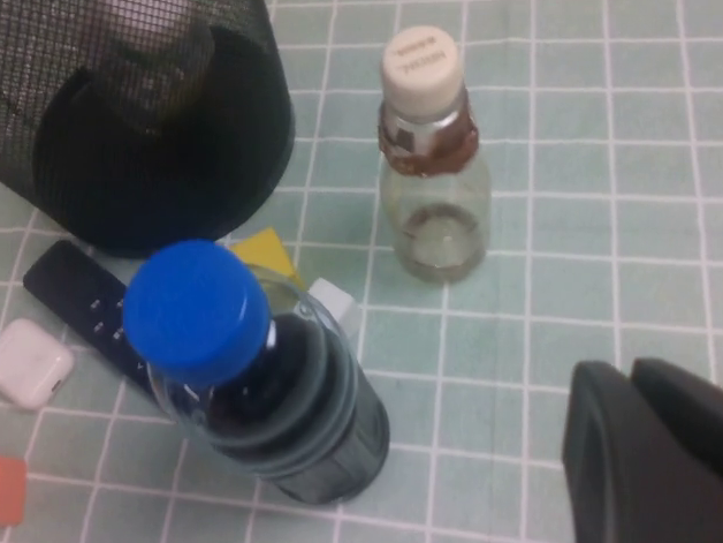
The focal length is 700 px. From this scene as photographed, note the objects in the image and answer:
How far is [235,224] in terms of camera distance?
18.16 inches

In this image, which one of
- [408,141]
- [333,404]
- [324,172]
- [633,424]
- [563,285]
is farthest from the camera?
[324,172]

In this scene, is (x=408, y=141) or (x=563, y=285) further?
(x=563, y=285)

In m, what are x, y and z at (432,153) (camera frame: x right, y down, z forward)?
(0.031, -0.051, 0.304)

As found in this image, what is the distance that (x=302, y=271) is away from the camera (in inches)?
17.45

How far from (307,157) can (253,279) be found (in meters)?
0.280

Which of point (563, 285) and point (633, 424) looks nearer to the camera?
point (633, 424)

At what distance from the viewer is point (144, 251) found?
0.458 metres

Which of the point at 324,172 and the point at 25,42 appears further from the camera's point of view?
the point at 324,172

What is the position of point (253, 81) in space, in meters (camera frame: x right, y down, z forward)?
(-0.063, -0.111, 0.412)

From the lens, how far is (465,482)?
374mm

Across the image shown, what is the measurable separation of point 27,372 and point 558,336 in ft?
1.038

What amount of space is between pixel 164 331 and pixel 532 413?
24.4 cm

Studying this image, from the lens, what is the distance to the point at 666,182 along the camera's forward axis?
0.430 meters

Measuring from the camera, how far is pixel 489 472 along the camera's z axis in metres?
0.374

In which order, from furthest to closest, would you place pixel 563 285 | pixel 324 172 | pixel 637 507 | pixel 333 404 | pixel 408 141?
pixel 324 172
pixel 563 285
pixel 408 141
pixel 333 404
pixel 637 507

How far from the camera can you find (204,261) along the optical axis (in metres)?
0.210

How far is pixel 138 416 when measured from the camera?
419 millimetres

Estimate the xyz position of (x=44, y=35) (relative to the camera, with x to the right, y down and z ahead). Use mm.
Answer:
(-140, -104, 312)

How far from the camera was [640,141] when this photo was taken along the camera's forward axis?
1.459 feet

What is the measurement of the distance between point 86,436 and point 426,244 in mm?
233

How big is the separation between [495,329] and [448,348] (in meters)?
0.030

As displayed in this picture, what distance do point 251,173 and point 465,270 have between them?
150 mm
